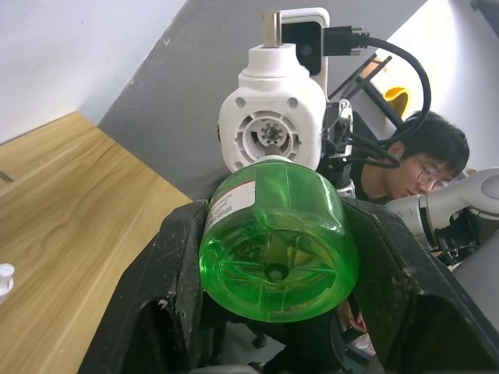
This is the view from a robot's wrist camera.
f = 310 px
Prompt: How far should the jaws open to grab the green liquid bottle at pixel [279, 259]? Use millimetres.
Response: 38 millimetres.

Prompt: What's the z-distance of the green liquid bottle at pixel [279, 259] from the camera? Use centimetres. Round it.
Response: 8 centimetres.

